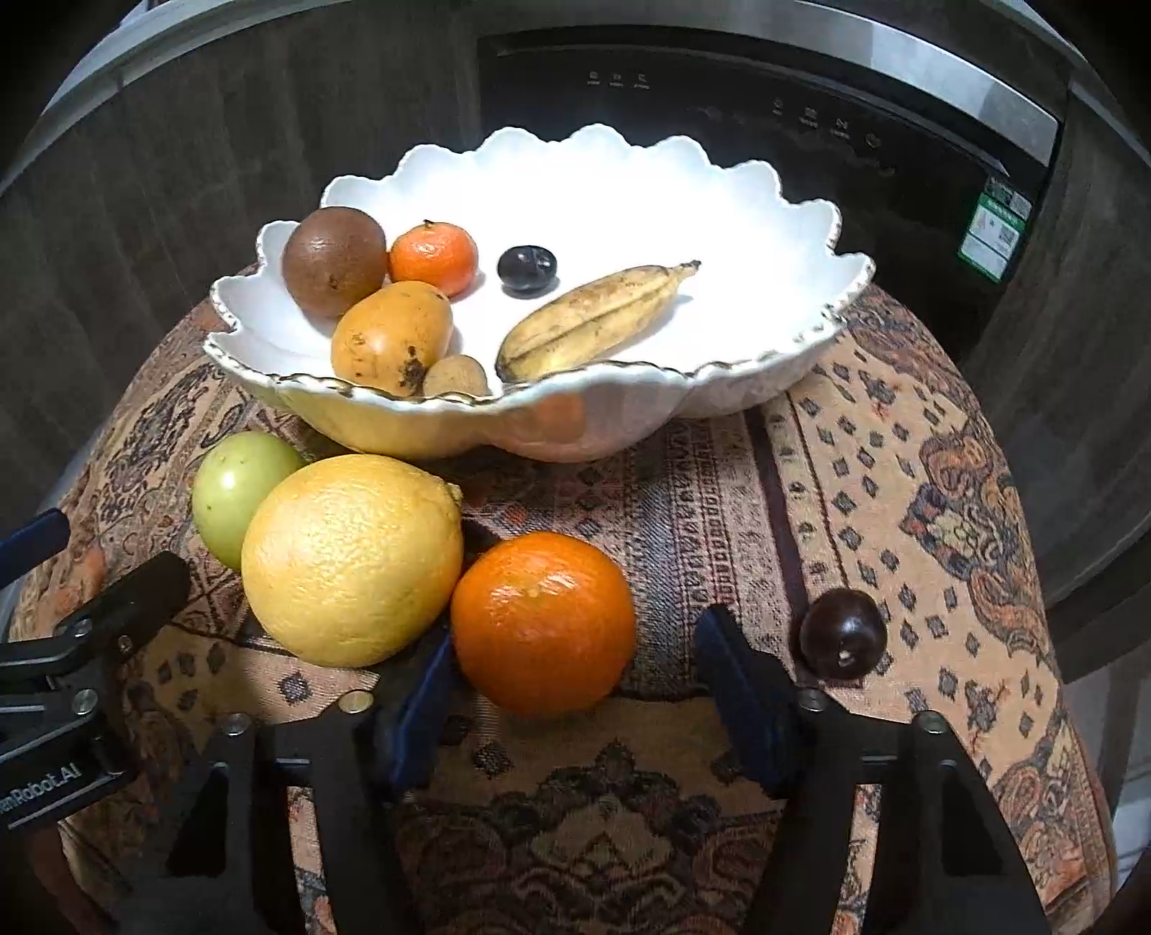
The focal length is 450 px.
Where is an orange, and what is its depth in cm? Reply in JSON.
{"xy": [541, 615], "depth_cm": 8.9}
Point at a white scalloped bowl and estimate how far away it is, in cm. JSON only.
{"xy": [753, 319], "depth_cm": 16.8}
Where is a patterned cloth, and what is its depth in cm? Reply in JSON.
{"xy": [621, 816], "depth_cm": 9.2}
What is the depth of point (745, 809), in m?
0.090
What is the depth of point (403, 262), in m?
0.179
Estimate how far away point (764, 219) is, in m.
0.183
